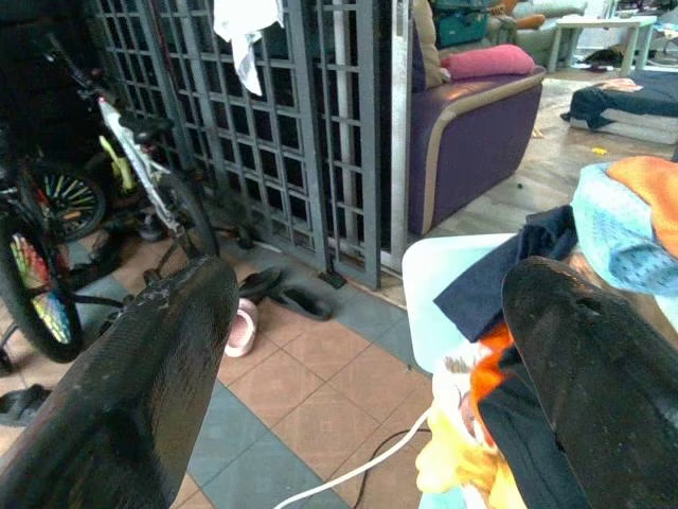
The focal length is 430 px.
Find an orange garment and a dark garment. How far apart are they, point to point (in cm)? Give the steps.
Orange garment: at (485, 375), depth ≈ 28.6 cm
Dark garment: at (471, 301), depth ≈ 34.7 cm
Difference in the image plane ≈ 4.4 cm
Depth difference = 34.7 - 28.6 = 6.1 cm
Distance = √(difference in the image plane² + depth difference²) = √(4.4² + 6.1²) = 7.5 cm
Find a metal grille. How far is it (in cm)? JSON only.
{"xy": [288, 156], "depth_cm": 124.3}
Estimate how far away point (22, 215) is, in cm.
110.3
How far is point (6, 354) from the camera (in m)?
1.11
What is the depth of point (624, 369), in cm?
6.5
